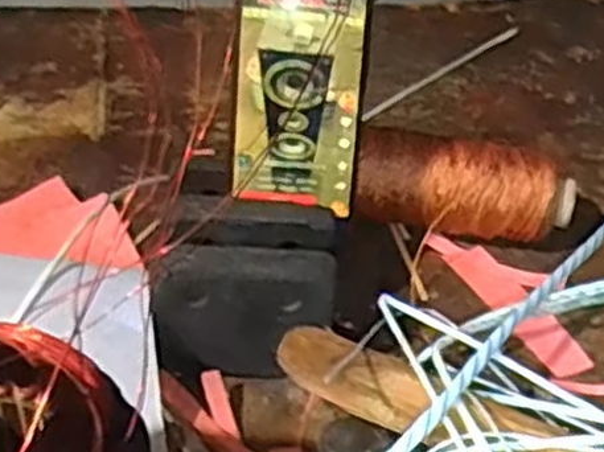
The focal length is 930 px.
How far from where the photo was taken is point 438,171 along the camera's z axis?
617mm

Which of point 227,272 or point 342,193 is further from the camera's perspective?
point 342,193

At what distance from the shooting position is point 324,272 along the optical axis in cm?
51.1

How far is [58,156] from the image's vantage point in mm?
713

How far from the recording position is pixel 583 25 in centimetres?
89.6

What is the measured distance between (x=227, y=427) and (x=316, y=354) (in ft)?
0.216

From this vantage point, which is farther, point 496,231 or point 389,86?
point 389,86

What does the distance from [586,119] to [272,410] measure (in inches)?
16.05

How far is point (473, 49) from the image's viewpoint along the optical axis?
33.95 inches

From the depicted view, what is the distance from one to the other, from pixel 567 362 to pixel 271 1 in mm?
279

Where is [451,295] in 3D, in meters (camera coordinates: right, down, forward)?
(0.099, 0.046, 0.614)

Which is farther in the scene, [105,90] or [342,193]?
[105,90]

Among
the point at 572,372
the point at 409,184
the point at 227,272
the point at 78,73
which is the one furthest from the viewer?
the point at 78,73

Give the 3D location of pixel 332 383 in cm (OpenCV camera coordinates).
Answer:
(1.6, 8.3, 48.7)

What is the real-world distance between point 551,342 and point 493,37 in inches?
15.68

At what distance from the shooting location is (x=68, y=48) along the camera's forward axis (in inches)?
32.79

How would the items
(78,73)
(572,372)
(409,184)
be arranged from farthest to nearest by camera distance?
(78,73)
(409,184)
(572,372)

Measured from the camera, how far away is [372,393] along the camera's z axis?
487mm

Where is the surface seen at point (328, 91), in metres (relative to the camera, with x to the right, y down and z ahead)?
(0.016, -0.078, 0.550)

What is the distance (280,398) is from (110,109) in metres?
0.333

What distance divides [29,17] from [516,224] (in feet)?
1.634

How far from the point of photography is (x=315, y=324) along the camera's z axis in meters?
0.514

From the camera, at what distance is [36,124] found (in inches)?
29.40
